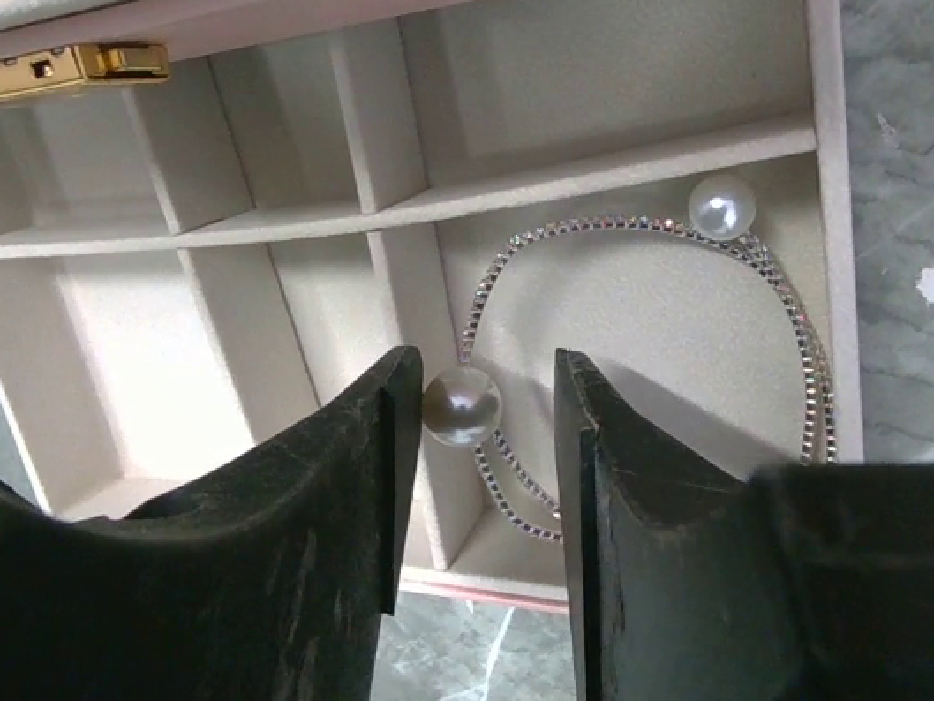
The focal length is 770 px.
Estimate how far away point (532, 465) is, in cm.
17.7
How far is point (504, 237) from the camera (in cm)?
16.3
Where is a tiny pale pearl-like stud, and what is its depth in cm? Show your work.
Location: (463, 399)
Endpoints: (462, 366), (462, 445)
Size in the image = 445 - 366 = 79 px
Physical size ~ 1.6 cm
Depth = focal length * physical size / size in the image = 770 * 1.6 / 79 = 15.6 cm
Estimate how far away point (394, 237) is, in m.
0.156
